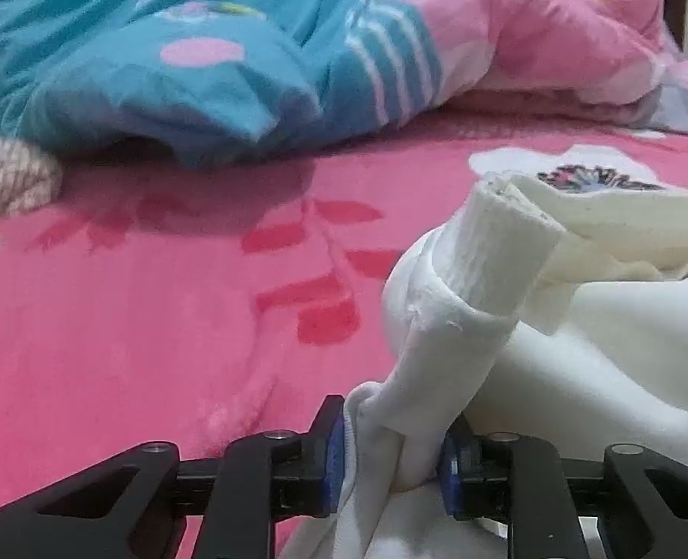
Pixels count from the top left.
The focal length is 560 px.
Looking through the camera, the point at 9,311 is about 26.6 centimeters away.
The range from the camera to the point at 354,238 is 35.6 centimeters.
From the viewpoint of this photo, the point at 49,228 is 38.0 centimeters away.
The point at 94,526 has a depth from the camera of 6.8 centimeters.
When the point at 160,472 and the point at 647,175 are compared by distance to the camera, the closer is the point at 160,472.
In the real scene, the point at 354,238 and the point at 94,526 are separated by 29.7 centimeters, point to point.
